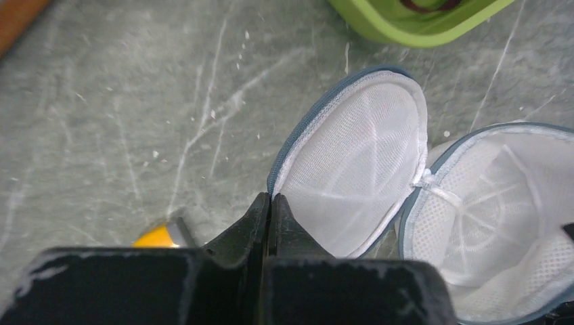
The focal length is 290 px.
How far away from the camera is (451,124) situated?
323 millimetres

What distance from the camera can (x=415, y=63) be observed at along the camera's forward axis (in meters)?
0.308

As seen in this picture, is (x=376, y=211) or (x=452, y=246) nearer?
(x=376, y=211)

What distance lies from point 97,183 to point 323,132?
9.30 inches

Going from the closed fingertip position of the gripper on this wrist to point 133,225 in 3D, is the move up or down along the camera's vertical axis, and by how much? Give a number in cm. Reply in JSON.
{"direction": "down", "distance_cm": 4.2}

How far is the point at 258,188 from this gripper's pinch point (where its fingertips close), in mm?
151

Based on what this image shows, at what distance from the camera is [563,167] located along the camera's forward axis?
8.83 inches

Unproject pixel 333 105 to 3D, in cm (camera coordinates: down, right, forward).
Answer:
(-3.0, 2.4, 14.9)

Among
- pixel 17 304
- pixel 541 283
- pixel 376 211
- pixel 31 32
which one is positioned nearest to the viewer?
pixel 17 304

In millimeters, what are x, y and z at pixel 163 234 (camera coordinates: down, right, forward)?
(65, -113, 269)

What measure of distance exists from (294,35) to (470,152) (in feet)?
0.628

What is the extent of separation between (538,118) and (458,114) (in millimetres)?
105

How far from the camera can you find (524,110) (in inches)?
13.18

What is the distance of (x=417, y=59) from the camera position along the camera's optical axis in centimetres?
30.8

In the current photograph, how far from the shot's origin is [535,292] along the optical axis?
8.83 inches

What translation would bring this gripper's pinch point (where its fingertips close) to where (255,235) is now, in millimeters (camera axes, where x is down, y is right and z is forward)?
(4, -3, -60)

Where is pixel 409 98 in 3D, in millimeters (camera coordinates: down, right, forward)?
(-42, 78, 185)

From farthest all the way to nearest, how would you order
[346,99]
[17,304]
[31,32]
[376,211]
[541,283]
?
[31,32], [541,283], [376,211], [346,99], [17,304]

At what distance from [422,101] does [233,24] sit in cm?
18.7

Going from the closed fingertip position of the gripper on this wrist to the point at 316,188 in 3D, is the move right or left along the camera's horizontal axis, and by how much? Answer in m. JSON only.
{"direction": "right", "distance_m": 0.023}

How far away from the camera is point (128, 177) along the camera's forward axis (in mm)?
278

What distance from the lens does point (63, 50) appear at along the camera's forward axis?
25.7 centimetres

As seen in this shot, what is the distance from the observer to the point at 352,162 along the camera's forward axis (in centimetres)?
17.0

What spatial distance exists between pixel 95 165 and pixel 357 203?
0.797 ft

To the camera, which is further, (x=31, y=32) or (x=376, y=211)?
(x=31, y=32)

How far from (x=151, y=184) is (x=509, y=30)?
41.5 cm
